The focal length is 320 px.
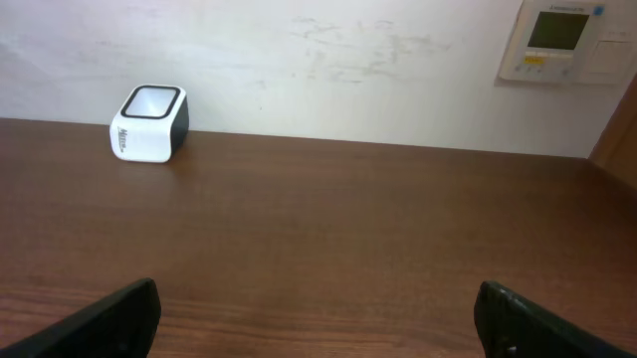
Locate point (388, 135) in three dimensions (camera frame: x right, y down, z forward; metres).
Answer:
(0.142, -0.082, 0.627)

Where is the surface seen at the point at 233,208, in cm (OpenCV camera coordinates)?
(-10.5, 3.9, 41.1)

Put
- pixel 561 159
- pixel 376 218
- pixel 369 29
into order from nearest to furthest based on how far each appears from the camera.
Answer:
1. pixel 376 218
2. pixel 369 29
3. pixel 561 159

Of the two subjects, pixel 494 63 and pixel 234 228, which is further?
pixel 494 63

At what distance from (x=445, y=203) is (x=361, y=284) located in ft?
0.698

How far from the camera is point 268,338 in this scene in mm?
259

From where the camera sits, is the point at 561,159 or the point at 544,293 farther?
the point at 561,159

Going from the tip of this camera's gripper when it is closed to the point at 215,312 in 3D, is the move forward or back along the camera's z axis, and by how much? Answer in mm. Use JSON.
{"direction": "forward", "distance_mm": 182}

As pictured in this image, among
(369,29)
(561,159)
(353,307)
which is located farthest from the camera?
(561,159)

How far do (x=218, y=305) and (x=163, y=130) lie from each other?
0.984ft

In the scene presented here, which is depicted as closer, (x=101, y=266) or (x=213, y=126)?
(x=101, y=266)

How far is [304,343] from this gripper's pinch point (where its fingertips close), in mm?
191

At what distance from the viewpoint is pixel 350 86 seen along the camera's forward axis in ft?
1.898

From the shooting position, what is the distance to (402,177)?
52.2 centimetres

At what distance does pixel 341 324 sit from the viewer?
0.277 meters

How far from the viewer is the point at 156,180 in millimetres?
454

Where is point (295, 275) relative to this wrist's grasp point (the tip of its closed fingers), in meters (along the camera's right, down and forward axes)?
(-0.020, 0.063, 0.225)

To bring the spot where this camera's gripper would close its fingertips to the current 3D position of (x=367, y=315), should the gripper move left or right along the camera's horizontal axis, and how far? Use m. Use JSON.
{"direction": "right", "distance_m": 0.047}

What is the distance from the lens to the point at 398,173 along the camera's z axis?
532mm

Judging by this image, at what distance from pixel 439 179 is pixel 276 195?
0.883 ft

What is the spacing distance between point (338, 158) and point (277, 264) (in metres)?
0.273

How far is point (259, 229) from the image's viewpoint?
37.9cm

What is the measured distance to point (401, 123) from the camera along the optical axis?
615 millimetres

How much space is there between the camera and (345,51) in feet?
1.800

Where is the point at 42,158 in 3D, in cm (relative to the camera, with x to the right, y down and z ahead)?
(-41.3, -2.9, 48.3)

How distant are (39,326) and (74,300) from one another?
2.7 cm

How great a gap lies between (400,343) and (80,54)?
0.658 m
